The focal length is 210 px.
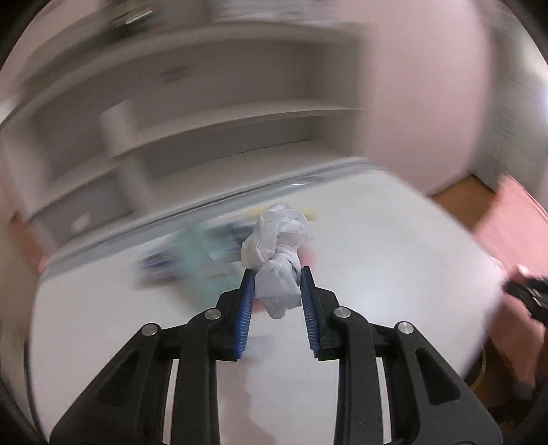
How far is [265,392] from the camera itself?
5.43 inches

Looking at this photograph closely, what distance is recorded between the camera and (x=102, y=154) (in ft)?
1.015

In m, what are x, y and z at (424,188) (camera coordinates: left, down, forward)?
(-1.142, -0.265, 1.307)

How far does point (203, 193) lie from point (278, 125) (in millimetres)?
270

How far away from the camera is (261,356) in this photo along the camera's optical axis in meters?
0.165

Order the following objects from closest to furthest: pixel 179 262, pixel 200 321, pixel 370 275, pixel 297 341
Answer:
1. pixel 200 321
2. pixel 297 341
3. pixel 179 262
4. pixel 370 275

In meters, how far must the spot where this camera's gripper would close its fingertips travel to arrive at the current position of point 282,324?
0.088

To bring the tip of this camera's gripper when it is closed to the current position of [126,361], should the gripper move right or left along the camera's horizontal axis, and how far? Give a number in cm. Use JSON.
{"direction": "left", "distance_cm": 5.0}

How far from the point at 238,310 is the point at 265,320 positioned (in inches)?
5.03

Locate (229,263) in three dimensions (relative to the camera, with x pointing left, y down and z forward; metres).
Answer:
(0.041, 0.037, 0.186)

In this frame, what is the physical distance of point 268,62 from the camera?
1.241 feet

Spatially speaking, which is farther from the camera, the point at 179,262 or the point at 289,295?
the point at 179,262

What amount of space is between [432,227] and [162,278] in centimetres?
41.2

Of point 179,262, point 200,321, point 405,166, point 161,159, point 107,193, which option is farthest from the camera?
point 405,166

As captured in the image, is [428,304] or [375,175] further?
[375,175]

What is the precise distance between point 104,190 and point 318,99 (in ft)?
1.701

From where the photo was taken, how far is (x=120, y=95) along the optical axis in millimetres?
274

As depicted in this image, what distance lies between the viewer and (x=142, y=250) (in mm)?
261

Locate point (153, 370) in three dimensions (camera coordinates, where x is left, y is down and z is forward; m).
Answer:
(0.040, 0.049, 0.048)

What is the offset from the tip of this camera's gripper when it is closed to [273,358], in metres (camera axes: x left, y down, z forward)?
(0.001, 0.088, 0.033)

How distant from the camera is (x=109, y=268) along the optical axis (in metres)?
0.233

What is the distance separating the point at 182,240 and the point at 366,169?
396 millimetres

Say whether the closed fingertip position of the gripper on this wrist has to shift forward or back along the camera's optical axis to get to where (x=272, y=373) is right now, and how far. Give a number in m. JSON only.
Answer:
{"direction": "forward", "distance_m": 0.022}

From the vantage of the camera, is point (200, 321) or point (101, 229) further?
point (101, 229)

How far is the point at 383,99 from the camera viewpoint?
66.5 cm

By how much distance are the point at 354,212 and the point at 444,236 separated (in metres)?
0.169

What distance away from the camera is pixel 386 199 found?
344 mm
